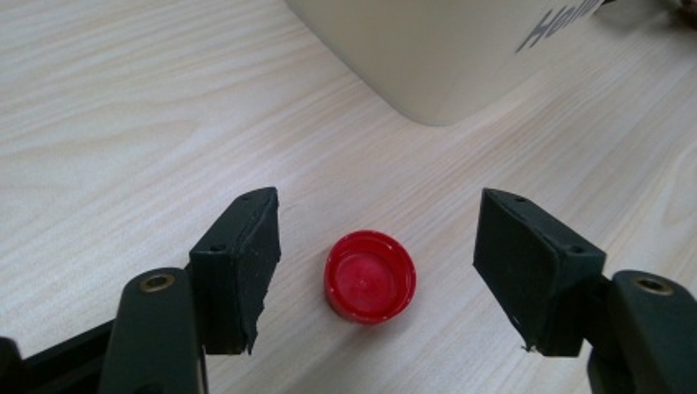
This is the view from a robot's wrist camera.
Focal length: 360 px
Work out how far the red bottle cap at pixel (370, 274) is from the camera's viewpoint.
13.3 cm.
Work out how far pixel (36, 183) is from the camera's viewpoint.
13.1 cm.
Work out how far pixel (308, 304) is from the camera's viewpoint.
12.7 cm.
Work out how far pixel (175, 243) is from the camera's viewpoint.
12.9 cm.
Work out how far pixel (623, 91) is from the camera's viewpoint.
23.0 cm.
